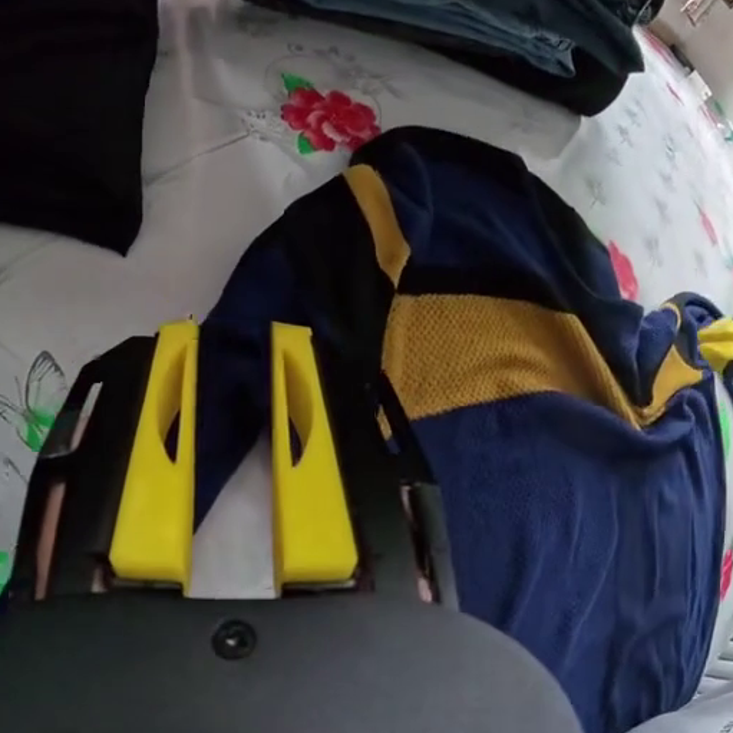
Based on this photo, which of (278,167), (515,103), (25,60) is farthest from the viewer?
(515,103)

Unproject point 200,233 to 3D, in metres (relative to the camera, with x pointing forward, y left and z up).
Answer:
(0.191, 0.085, 0.070)

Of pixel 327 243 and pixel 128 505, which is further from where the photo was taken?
pixel 327 243

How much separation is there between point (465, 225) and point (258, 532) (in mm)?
213

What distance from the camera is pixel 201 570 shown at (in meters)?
0.157

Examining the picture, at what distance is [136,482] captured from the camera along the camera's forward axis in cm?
6.6

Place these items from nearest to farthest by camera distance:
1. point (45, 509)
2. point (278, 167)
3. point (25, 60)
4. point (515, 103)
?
point (45, 509)
point (25, 60)
point (278, 167)
point (515, 103)

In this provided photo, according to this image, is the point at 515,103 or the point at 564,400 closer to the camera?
the point at 564,400

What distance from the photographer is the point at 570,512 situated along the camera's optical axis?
24.9cm

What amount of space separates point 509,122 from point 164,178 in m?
0.324

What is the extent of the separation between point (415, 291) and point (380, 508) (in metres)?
0.174

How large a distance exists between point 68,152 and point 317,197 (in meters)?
0.132

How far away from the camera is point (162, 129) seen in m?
0.195

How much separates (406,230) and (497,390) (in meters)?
0.108

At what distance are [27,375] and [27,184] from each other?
0.097 metres

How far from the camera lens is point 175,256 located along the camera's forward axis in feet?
0.597

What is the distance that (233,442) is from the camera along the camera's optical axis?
16.9 centimetres

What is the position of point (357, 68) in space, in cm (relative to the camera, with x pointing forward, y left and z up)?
(28.0, -0.9, 24.2)

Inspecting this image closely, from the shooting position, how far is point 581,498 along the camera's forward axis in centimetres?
25.6

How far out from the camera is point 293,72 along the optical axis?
25.1 centimetres

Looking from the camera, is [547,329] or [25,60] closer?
[25,60]

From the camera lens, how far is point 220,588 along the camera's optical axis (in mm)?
159

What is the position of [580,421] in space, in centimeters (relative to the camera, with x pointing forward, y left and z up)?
(25.6, -14.3, -3.7)
